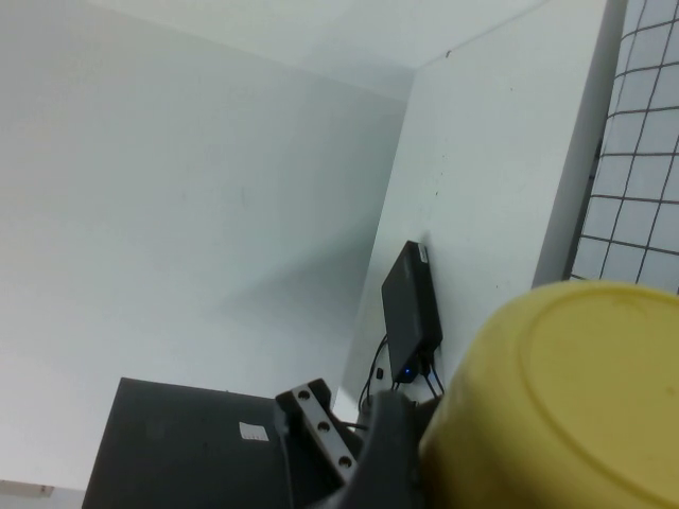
distance from camera to the spot at column 65, row 266 = 1.26 m
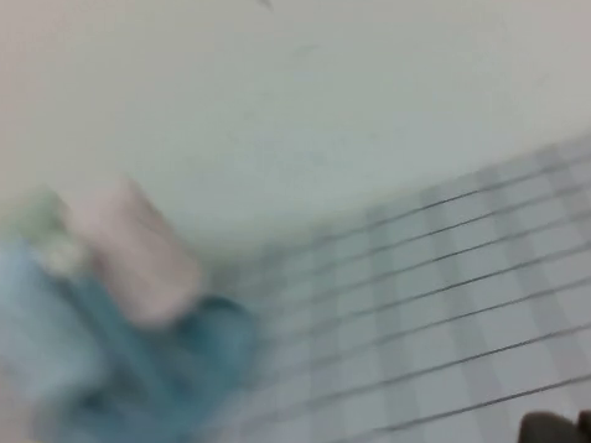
distance from camera to the spot at column 337, row 131 = 0.59 m
